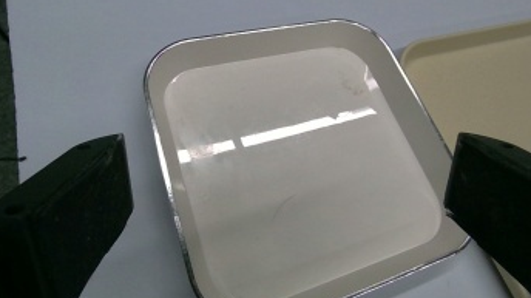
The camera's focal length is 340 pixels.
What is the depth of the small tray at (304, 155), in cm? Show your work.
Real size ≈ 15.2 cm
Edges: (171, 199), (437, 133)
Size in the image = √((437 - 171)² + (199 - 133)²) = 274 px
Depth = focal length · real size / size in the image = 340 · 15.2 / 274 = 18.9 cm
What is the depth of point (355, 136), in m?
0.199
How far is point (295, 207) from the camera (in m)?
0.176
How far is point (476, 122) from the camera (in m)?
0.219
